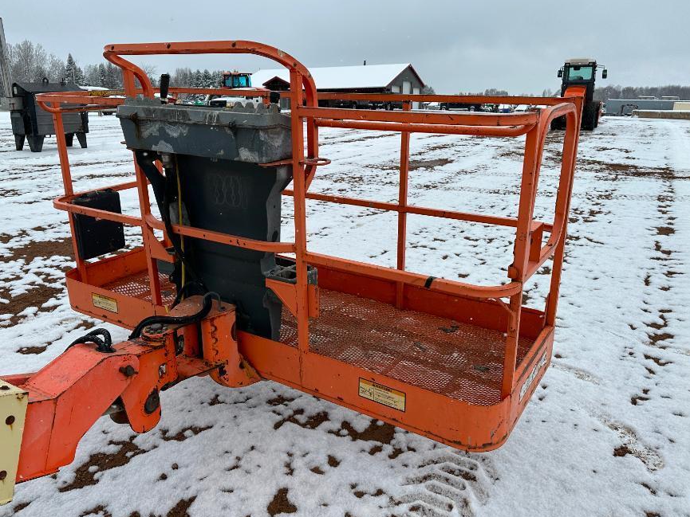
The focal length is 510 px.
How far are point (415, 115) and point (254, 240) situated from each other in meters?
1.06

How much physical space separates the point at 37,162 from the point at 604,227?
12838 mm

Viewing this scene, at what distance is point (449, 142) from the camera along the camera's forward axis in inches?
804

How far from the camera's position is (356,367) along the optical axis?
2.70m

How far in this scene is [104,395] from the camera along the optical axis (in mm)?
2218

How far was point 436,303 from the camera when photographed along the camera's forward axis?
151 inches

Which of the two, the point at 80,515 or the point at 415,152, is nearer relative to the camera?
the point at 80,515

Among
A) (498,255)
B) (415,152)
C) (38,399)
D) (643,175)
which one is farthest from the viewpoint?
(415,152)

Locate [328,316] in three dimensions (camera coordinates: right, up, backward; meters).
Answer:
(-0.13, -0.43, -3.83)

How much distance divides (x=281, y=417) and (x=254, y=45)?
2160 millimetres

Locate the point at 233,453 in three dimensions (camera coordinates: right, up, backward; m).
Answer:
(-0.63, -1.09, -2.86)

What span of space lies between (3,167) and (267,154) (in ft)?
40.7

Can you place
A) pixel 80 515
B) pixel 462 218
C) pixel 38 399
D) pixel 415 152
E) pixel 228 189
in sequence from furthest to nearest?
pixel 415 152 → pixel 462 218 → pixel 228 189 → pixel 80 515 → pixel 38 399

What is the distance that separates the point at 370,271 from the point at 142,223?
149 cm

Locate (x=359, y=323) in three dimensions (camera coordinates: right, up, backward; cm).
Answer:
(10, -47, -375)

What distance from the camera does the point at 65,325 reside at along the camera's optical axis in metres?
4.32

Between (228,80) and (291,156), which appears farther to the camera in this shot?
(228,80)

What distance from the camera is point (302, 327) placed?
279cm

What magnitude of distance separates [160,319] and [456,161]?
13.2 meters

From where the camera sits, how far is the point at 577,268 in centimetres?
596

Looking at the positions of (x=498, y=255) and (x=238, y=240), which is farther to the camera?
(x=498, y=255)

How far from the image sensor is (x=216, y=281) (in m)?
3.21

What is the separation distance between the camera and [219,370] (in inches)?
116
